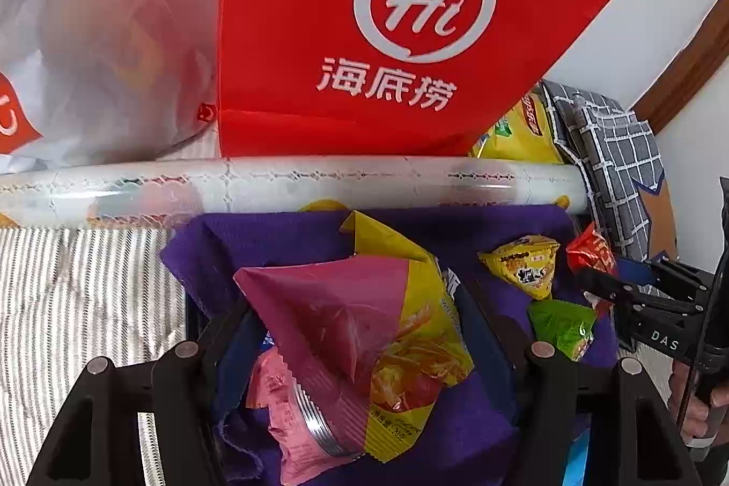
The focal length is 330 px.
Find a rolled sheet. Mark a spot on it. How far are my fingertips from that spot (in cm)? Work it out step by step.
Where the fingertips would meet: at (363, 284), depth: about 13.1 cm
Rolled sheet: at (263, 181), depth: about 18.9 cm
Ahead = object depth - fingertip depth = 18.9 - 13.1 = 5.8 cm
Right of the fingertips: about -6.0 cm
Down from the fingertips: about -4.5 cm
Straight-line distance = sqrt(ahead^2 + right^2 + down^2) = sqrt(5.8^2 + (-6.0)^2 + (-4.5)^2) = 9.5 cm
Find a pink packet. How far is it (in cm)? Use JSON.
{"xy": [284, 411], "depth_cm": 12.4}
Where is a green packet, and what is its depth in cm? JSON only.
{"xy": [563, 325], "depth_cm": 20.8}
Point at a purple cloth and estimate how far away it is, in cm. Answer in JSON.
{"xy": [273, 234], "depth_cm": 19.6}
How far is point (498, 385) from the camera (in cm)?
7.1
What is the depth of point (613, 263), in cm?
21.0
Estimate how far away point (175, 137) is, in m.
0.22
